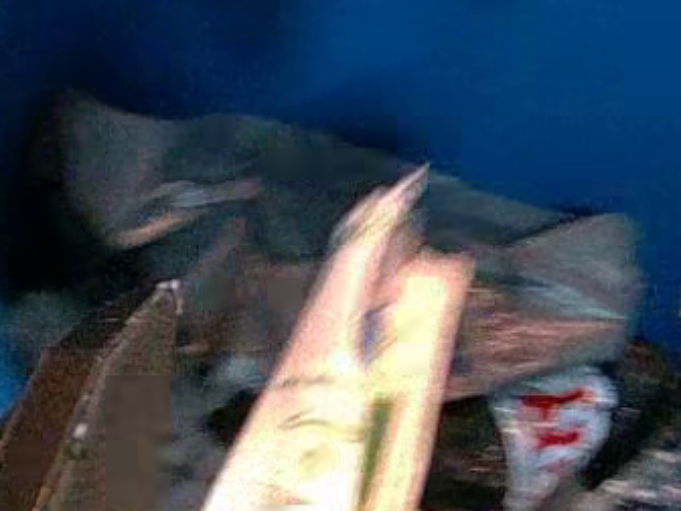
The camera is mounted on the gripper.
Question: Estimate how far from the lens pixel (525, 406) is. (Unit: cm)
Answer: It's roughly 27.0cm from the lens.

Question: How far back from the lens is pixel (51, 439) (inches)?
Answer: I'd say 3.0in.

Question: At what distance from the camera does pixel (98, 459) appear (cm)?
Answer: I'd say 8.1cm.

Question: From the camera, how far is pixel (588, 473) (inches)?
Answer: Around 10.7in.

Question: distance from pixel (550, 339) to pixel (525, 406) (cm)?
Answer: Somewhere around 2.7cm.

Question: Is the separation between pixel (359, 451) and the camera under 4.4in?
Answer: No

